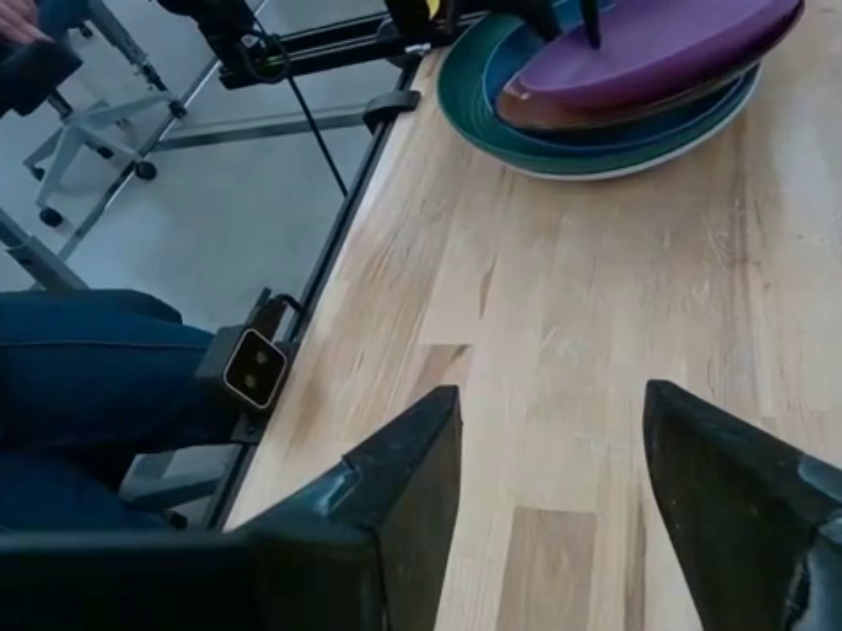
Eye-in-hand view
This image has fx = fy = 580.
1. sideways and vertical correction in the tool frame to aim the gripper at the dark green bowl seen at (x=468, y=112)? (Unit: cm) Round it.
Left by 4 cm, up by 5 cm
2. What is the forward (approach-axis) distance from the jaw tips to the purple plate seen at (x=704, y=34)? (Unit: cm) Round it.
30 cm
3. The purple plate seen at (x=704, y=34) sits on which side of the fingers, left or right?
Right
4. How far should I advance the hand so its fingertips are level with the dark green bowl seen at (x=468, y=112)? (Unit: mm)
390 mm
